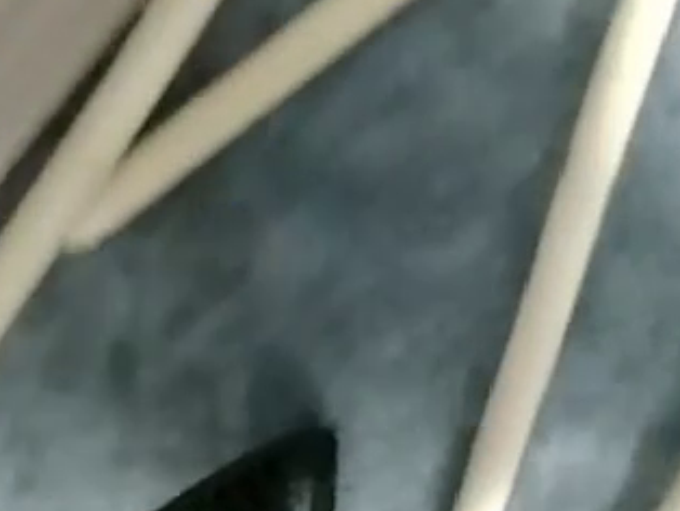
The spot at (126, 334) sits 11 cm from the camera.
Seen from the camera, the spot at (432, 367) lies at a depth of 11 cm.
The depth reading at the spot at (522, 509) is 11 cm.
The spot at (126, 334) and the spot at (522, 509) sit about 5 cm from each other.
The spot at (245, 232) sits 11 cm from the camera.
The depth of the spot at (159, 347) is 11 cm.
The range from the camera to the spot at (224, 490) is 10 cm.
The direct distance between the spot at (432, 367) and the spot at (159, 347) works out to 3 cm.
